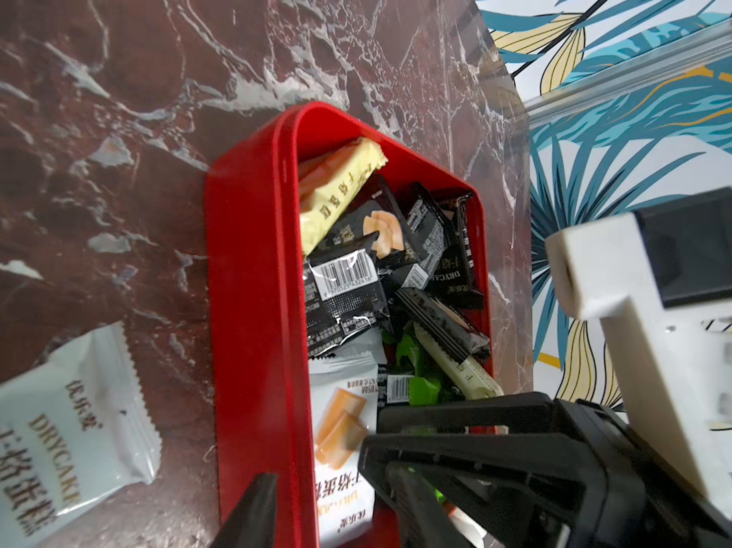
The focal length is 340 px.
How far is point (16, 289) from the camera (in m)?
0.104
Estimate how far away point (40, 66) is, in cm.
11.0
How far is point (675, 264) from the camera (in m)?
0.101
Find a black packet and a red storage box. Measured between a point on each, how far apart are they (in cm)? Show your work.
Black packet: pixel (345, 301), depth ≈ 14.9 cm
Red storage box: pixel (259, 334), depth ≈ 12.2 cm
Difference in the image plane ≈ 3.4 cm
Depth difference = 14.9 - 12.2 = 2.7 cm
Straight-line distance = sqrt(difference in the image plane^2 + depth difference^2) = sqrt(3.4^2 + 2.7^2) = 4.3 cm
